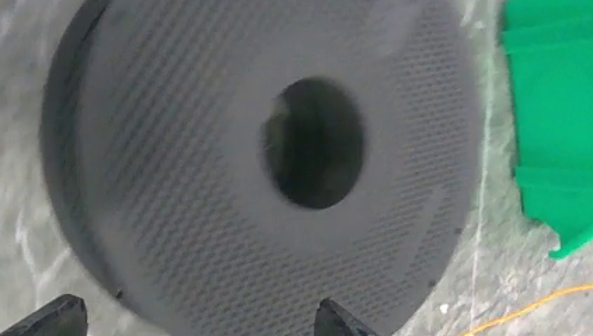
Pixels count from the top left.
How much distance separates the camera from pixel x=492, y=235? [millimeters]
430 mm.
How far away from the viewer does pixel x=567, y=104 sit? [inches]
15.7 in.
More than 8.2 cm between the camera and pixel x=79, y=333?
Yep.
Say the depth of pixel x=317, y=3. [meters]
0.254 m.
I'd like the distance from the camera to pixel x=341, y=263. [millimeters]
266 mm.
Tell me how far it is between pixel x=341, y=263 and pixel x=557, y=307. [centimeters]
28.6 cm.
